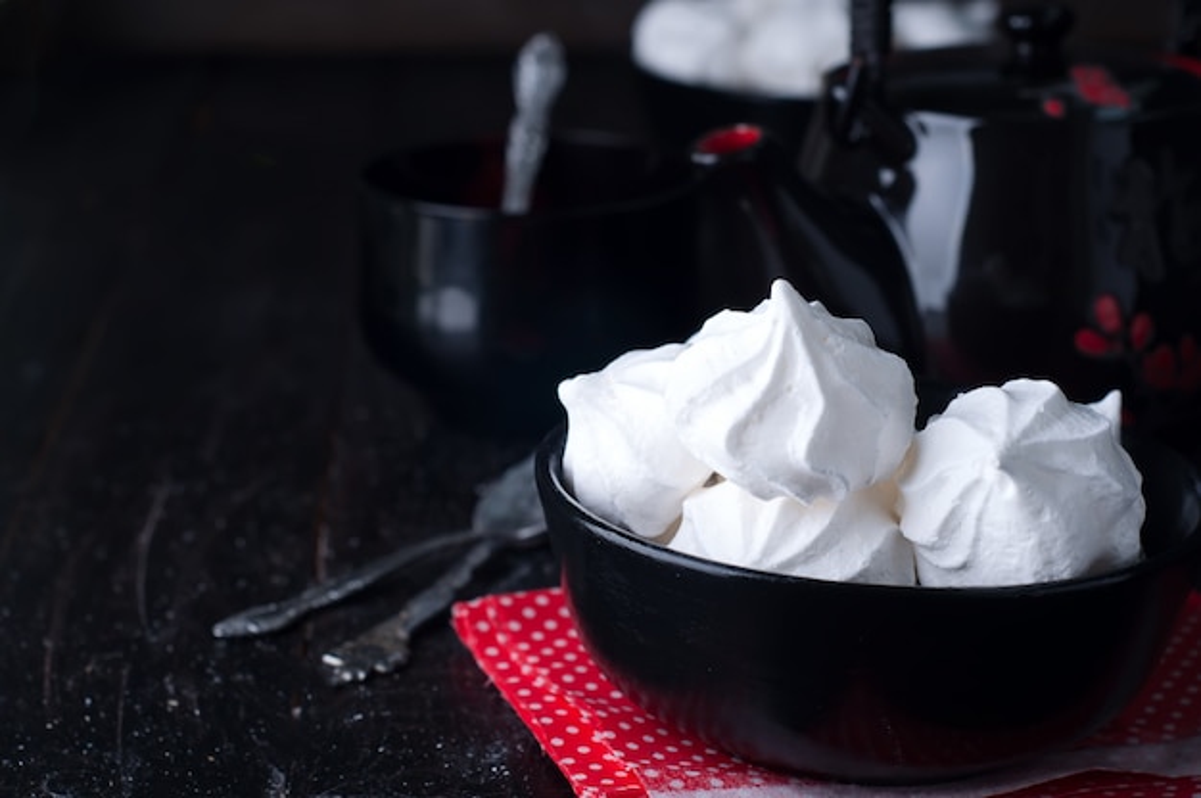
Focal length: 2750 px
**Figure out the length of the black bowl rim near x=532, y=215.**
Somewhere around 10.3 cm.

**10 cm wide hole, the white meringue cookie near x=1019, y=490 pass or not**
Yes.

